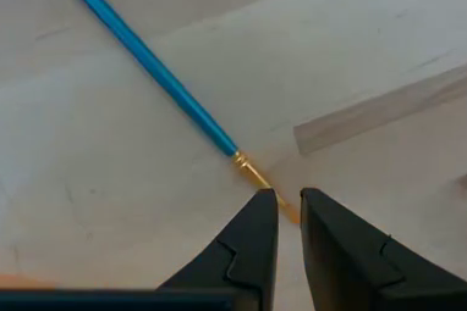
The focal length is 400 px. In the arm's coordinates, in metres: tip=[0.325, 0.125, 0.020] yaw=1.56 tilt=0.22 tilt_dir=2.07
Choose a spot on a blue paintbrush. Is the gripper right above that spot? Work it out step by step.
Blue paintbrush: at (124, 29)
Going straight down, the gripper lands at: (265, 166)
Error right in the picture ~ -0.045 m
Error up in the picture ~ 0.047 m
Picture right, in the arm's axes = (cos(yaw), sin(yaw)) = (cos(1.56), sin(1.56)) = (0.011, 1.000)
Picture up, in the arm's axes = (-sin(yaw), cos(yaw)) = (-1.000, 0.011)
Move = error right * picture right + error up * picture up = -0.045 * (0.011, 1.000) + 0.047 * (-1.000, 0.011) = (-0.047, -0.044) m
New position = tip + move = (0.325, 0.125) + (-0.047, -0.044) = (0.278, 0.081) m
Distance to move = sqrt((-0.047)**2 + (-0.044)**2) = 0.064 m
Lined up (within 0.02 m)? 0.064 >= 0.02, so no
